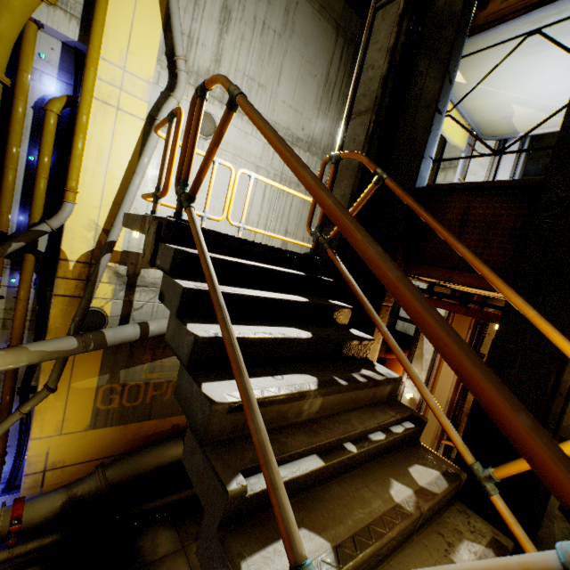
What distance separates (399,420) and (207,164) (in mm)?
2755

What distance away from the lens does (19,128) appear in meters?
6.33

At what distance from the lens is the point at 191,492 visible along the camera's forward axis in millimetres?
9188

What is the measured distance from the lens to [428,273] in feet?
12.3

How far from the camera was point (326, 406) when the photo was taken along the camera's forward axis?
2158 mm

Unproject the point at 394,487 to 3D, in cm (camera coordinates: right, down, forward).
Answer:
(74, 137, 193)

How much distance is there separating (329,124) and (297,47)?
2687 mm

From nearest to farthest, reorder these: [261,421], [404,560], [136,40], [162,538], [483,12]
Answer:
[261,421]
[404,560]
[483,12]
[136,40]
[162,538]

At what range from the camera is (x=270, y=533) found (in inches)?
55.4

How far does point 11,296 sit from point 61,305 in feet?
3.61

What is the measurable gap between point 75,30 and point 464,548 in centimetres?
1064

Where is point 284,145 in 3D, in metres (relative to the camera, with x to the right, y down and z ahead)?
(0.00, -0.76, 1.55)

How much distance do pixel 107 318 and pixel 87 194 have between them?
11.0 feet

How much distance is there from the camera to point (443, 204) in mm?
3605

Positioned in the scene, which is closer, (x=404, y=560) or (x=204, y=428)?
(x=204, y=428)

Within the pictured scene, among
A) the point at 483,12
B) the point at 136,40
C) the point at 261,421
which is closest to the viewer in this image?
the point at 261,421

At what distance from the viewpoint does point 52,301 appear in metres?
7.30

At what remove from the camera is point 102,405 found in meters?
8.58

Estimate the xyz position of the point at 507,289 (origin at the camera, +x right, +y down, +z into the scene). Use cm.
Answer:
(164, 3, 210)

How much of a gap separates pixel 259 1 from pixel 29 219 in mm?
9111

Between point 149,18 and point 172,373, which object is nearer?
point 149,18

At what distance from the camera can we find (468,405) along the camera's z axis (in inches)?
324

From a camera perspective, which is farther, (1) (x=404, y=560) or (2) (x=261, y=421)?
(1) (x=404, y=560)
